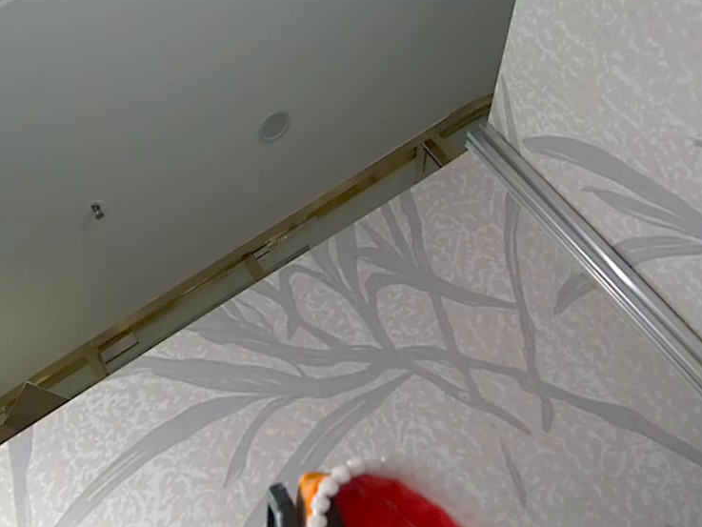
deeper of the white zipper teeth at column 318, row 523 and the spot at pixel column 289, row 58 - The spot at pixel column 289, row 58.
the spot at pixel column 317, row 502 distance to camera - 123 mm.
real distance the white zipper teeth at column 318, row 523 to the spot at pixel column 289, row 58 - 2233 mm.
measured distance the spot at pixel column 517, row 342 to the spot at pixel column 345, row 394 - 228 mm.
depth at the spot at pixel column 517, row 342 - 839 mm.
